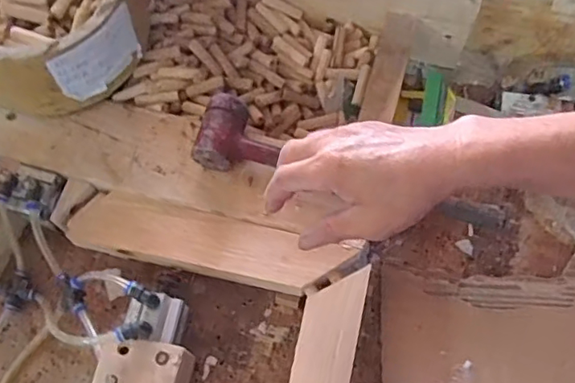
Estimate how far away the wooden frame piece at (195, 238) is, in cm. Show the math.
Opposite edges: (73, 215), (333, 271)
Real size ≈ 27.6 cm
Size in pixels = √((333 − 73)² + (271 − 215)²) = 266 px
Focal length ≈ 550 px
Depth = focal length × real size ÷ size in pixels = 550 × 27.6 ÷ 266 = 57.1 cm
